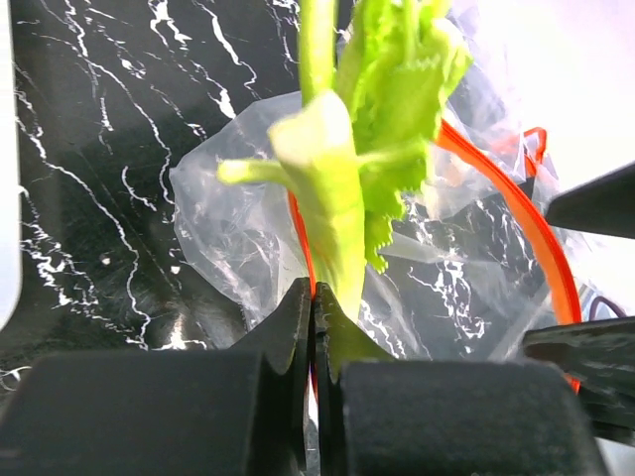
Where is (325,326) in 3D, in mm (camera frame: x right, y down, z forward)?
(2, 21, 97)

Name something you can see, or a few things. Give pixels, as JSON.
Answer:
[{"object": "zipper", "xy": [536, 238]}]

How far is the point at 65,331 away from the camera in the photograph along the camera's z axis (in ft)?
0.861

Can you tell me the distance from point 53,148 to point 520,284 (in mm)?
525

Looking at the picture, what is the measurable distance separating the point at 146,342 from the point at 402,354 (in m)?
0.243

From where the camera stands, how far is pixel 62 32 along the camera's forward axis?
0.295 meters

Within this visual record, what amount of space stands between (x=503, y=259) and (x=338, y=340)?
471mm

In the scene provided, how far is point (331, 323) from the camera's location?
9.8 centimetres

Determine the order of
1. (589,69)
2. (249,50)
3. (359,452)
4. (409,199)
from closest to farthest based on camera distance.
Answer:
(359,452) → (249,50) → (409,199) → (589,69)

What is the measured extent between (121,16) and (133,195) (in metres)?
0.155

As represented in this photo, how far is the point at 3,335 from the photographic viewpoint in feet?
0.808

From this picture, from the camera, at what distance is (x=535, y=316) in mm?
507

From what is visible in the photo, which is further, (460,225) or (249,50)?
(460,225)

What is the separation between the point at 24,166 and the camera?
0.268 metres

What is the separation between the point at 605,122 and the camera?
52.4 cm

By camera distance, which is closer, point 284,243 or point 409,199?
point 284,243

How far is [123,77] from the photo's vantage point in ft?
1.019

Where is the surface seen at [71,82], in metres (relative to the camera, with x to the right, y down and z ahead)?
(-0.188, -0.121, 0.292)
